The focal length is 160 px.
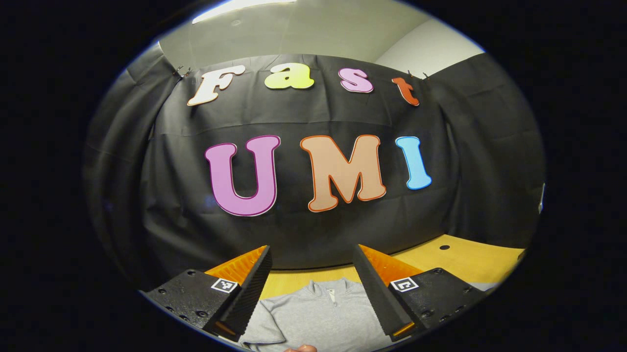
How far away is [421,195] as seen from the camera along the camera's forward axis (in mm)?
628

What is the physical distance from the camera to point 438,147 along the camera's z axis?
27.02 inches

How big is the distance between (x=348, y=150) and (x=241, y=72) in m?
0.759

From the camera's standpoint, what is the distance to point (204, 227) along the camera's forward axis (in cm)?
50.2

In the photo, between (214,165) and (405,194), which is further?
(405,194)

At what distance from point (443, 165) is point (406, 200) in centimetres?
38.4

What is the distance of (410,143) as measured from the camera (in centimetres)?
66.3

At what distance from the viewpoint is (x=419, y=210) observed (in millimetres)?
617

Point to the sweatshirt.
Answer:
(313,318)

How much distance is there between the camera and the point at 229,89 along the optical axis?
57.3cm

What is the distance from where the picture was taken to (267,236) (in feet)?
1.803

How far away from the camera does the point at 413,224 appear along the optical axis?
60.7 cm

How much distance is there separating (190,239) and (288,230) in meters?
0.455

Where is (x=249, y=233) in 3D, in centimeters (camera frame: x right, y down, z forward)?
(-24.6, 24.7, 53.8)

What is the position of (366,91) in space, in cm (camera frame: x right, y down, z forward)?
(28.4, -52.4, 67.8)

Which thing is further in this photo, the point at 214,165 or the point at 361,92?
the point at 361,92

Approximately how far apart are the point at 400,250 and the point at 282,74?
115.4cm

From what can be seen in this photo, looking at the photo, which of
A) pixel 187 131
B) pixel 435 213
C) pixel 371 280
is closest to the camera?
pixel 371 280
